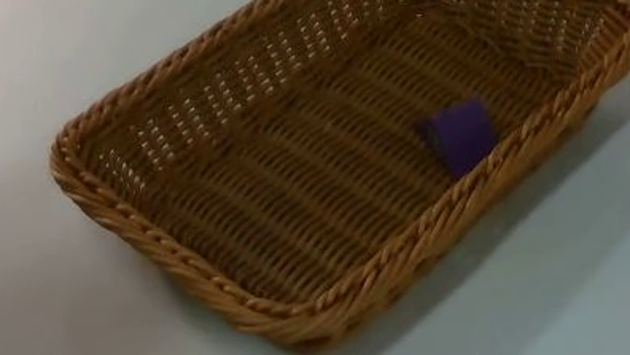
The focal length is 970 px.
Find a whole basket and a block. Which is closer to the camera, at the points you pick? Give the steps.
Whole basket: pixel (190, 260), depth: about 42.9 cm
Block: pixel (462, 132), depth: about 51.8 cm
Comparison: 42.9 < 51.8
Closer to the camera: whole basket
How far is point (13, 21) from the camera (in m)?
0.660
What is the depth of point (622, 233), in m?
0.511
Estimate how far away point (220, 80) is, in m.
0.545
